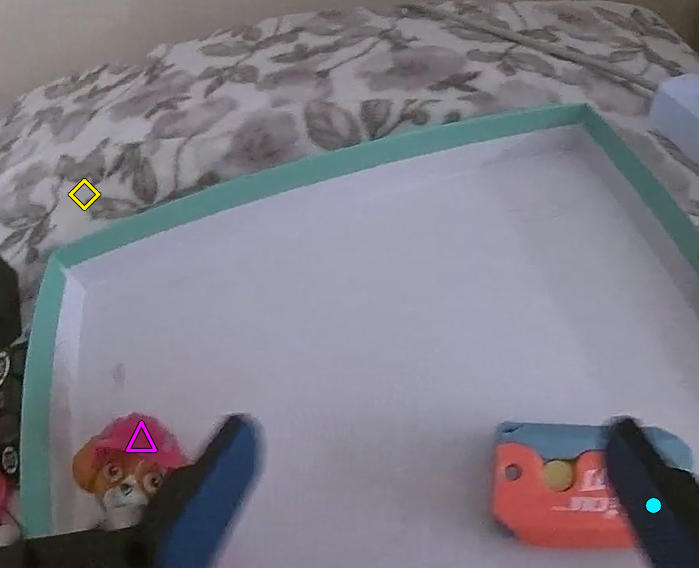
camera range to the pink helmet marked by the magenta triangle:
14 centimeters
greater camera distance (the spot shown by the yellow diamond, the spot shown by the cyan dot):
the spot shown by the yellow diamond
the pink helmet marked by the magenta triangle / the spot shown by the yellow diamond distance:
21 centimeters
